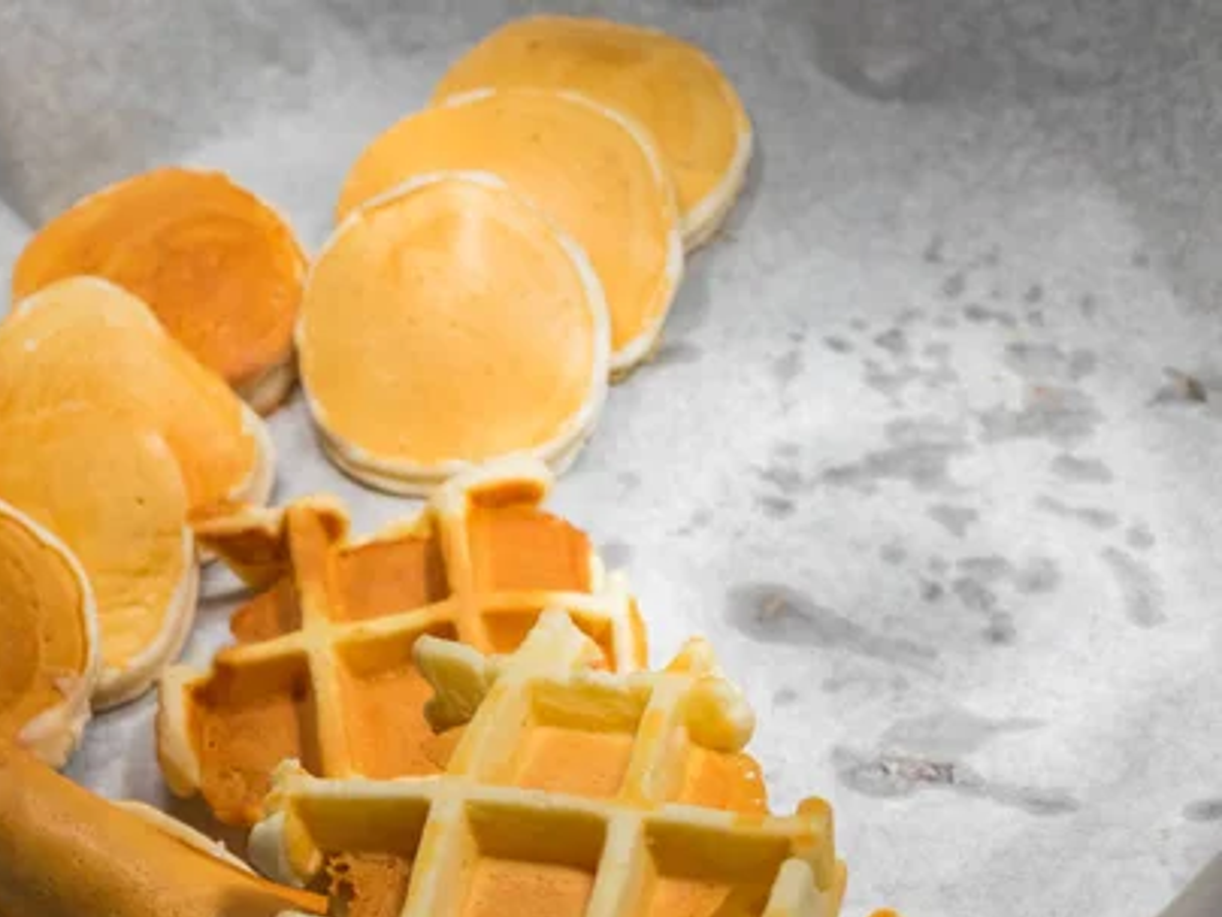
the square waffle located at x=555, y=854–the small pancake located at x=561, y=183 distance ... 20 cm
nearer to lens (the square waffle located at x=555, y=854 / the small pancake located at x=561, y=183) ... the square waffle
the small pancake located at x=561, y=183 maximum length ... 6 cm
